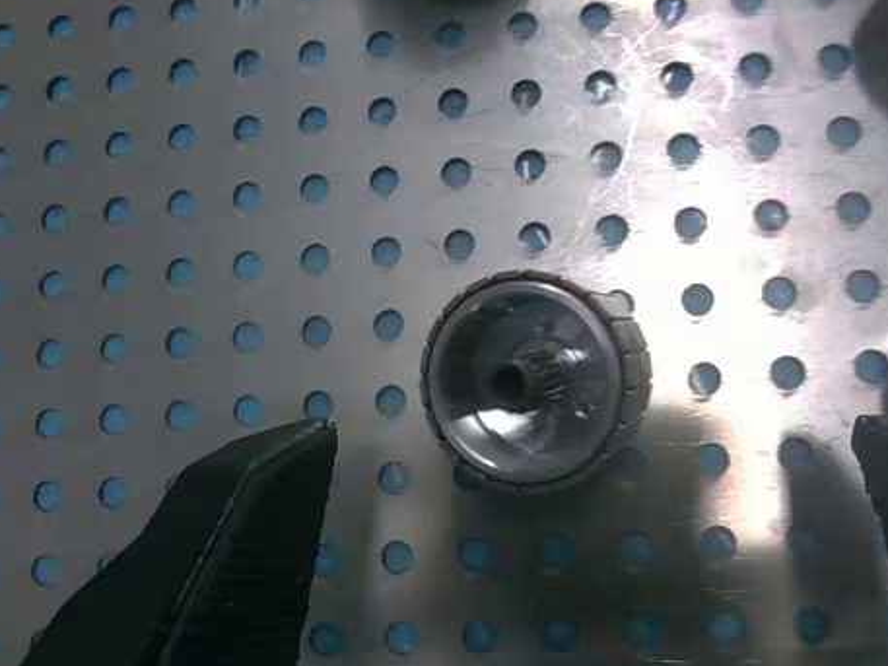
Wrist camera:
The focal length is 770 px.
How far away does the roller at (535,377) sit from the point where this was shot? Estimated at 12.0 centimetres.
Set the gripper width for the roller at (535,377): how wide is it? About 3.6 centimetres.
